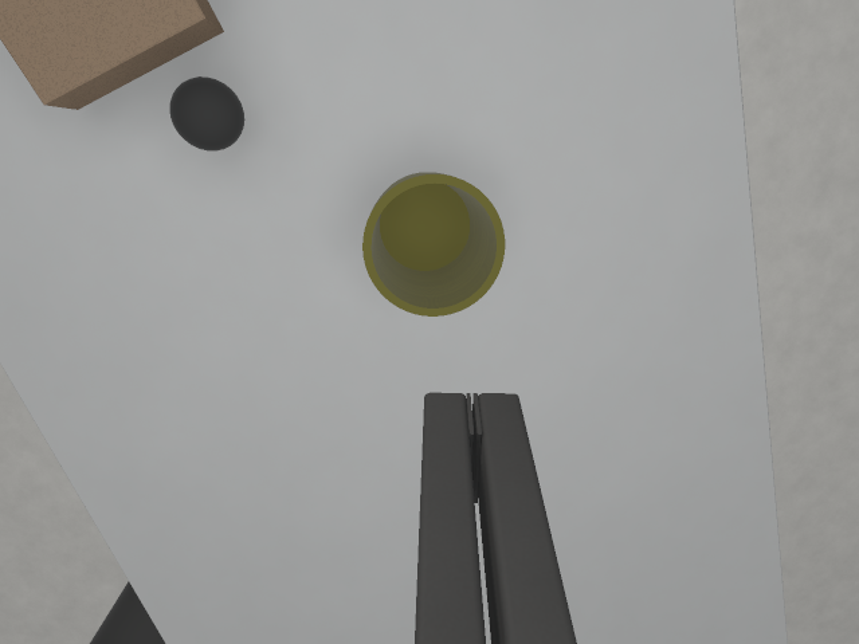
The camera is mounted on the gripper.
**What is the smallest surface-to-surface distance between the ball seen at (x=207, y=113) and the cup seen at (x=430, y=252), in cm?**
Roughly 9 cm

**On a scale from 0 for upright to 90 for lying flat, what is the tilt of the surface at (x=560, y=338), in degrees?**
Roughly 90 degrees

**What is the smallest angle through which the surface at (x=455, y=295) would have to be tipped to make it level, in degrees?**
Roughly 89 degrees

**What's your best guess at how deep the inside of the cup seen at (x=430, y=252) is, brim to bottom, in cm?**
Roughly 8 cm

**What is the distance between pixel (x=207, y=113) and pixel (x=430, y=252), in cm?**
Roughly 15 cm

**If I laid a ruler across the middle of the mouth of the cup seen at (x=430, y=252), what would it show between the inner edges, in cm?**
Roughly 6 cm

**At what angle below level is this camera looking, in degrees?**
Roughly 72 degrees

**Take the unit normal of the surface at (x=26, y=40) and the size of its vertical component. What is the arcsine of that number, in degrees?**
Roughly 90 degrees

